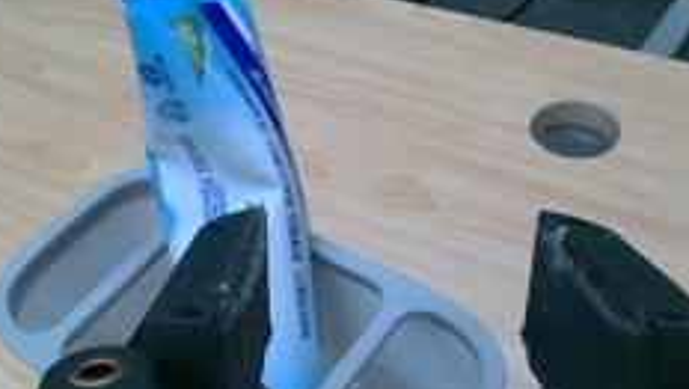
- Any tube in view?
- yes
